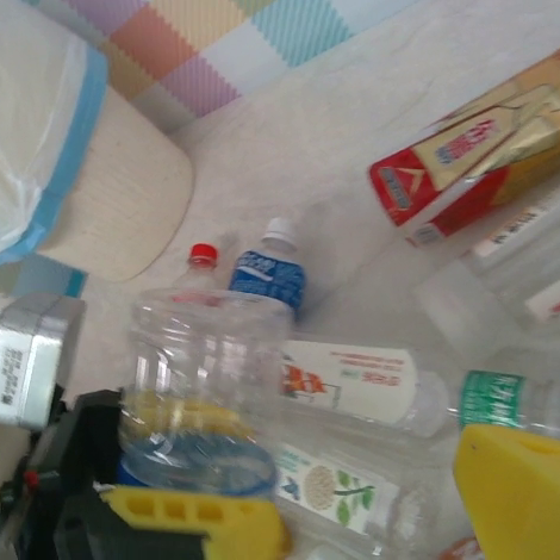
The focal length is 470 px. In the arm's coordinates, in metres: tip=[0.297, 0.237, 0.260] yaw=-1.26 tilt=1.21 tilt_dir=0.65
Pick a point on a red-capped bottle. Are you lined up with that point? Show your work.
Red-capped bottle: at (210, 256)
Where the gripper would land, going straight down: (541, 547)
Gap right in the image ≈ -0.200 m
Gap up in the image ≈ 0.276 m
Image right, in the arm's axes = (cos(yaw), sin(yaw)) = (cos(-1.26), sin(-1.26)) = (0.306, -0.952)
Image up, in the arm's axes = (-sin(yaw), cos(yaw)) = (0.952, 0.306)
Move = gap right × image right + gap up × image up = -0.200 × (0.306, -0.952) + 0.276 × (0.952, 0.306) = (0.202, 0.275) m
New position = tip + move = (0.297, 0.237) + (0.202, 0.275) = (0.499, 0.512) m
Length of the move = √(0.202² + 0.275²) = 0.341 m
Lined up (within 0.02 m)? 0.341 ≥ 0.02, so no
